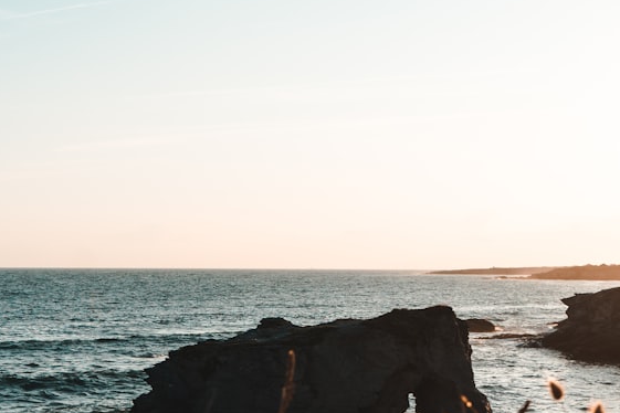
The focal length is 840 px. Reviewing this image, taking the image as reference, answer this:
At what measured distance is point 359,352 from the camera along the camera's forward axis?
62.9 feet

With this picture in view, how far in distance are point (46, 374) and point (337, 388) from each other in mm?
27581

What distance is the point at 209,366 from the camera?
20055 millimetres

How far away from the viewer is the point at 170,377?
69.1 ft

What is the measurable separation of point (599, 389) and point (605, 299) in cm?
1979

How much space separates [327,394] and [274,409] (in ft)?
4.04

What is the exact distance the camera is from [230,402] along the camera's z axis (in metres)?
18.6

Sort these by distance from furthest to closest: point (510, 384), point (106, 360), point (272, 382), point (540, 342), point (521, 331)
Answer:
point (521, 331) > point (540, 342) > point (106, 360) > point (510, 384) > point (272, 382)

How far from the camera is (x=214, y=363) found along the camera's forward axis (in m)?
19.9

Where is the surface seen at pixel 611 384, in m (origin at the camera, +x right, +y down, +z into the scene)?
(14.65, 8.67, 40.17)

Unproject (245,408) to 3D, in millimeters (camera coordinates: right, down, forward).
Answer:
(-1415, 4468, 18503)

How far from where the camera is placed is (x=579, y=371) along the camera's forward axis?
46.7 meters

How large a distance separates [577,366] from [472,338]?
704 inches

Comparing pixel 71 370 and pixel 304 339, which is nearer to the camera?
pixel 304 339

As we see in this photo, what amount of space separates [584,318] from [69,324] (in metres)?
45.7

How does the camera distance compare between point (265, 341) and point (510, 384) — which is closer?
point (265, 341)

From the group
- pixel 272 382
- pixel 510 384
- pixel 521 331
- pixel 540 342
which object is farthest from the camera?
pixel 521 331

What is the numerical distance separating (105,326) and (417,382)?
5974cm

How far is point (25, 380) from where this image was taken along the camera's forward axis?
40.4m

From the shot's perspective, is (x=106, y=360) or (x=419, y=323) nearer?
(x=419, y=323)

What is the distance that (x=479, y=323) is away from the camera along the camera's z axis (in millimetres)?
77258

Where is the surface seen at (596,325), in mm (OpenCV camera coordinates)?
(19531, 8121, 56638)

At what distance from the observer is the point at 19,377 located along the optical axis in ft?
136
